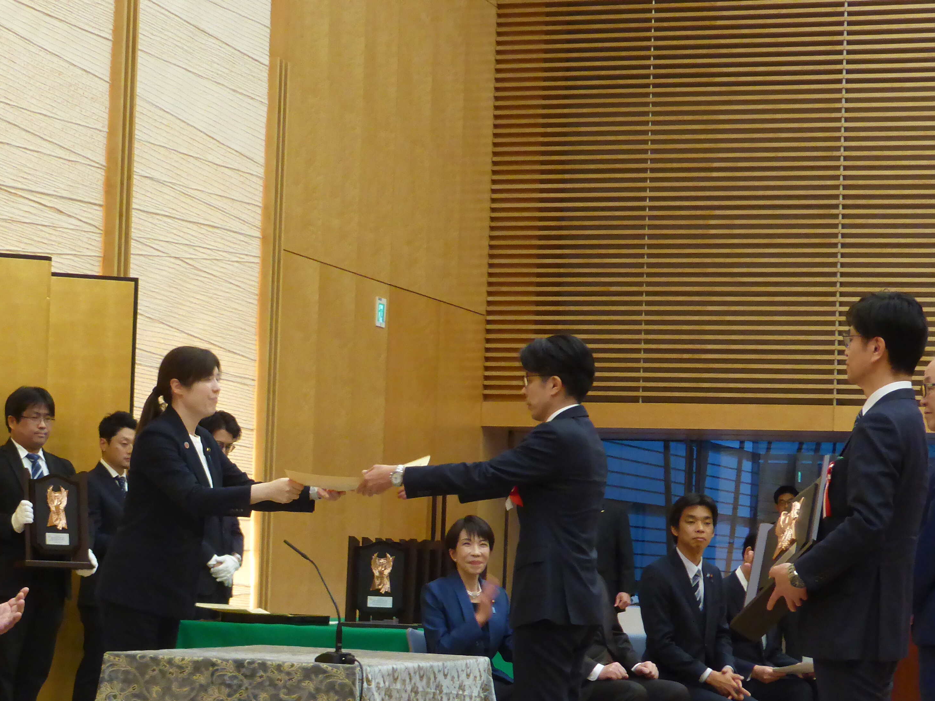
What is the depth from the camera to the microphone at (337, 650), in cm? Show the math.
Edge pixels: (286, 539), (325, 663)
True size across the line of sight ≈ 39.6 cm
Size in the image = √((325 - 286)² + (663 - 539)²) = 130 px
Focal length ≈ 2760 px
Distance = focal length · true size / size in the image = 2760 · 39.6 / 130 = 840.7 cm
